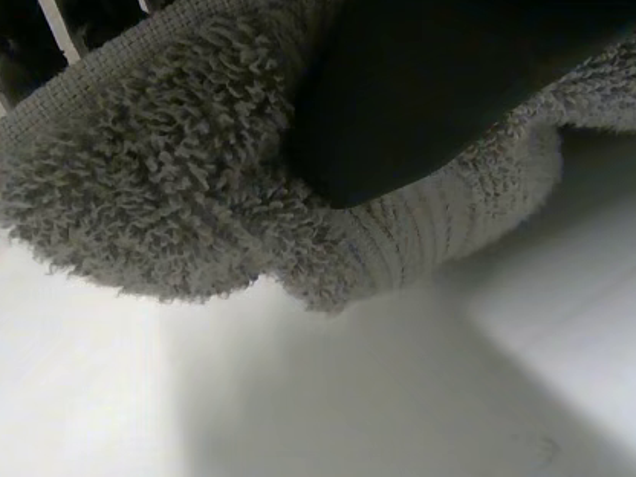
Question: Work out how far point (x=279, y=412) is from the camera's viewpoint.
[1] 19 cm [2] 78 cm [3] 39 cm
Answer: [1]

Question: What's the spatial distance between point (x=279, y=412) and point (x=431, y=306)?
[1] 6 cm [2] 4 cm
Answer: [1]

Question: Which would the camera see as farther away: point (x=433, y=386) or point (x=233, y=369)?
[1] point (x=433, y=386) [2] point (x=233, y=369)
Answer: [2]

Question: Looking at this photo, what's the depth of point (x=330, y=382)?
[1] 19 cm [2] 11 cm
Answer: [1]

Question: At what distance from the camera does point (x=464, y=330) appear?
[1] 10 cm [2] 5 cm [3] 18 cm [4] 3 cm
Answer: [3]

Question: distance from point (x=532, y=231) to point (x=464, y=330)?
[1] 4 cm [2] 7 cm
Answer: [1]

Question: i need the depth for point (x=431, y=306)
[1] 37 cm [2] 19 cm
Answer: [2]

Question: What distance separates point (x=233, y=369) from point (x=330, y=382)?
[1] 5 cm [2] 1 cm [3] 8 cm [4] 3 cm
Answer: [1]

